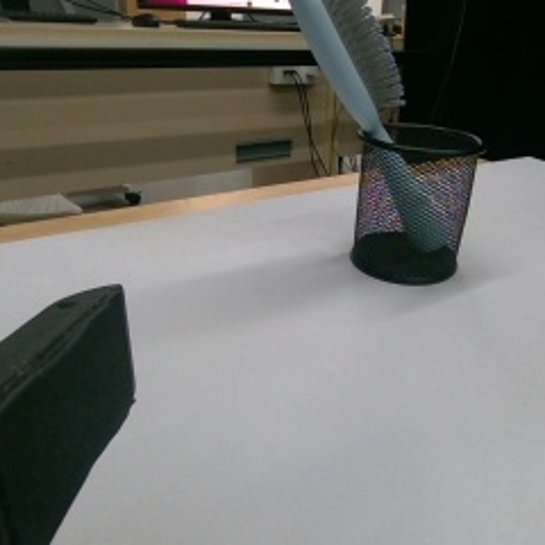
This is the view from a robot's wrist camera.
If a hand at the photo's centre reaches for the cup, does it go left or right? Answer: right
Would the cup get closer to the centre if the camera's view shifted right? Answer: yes
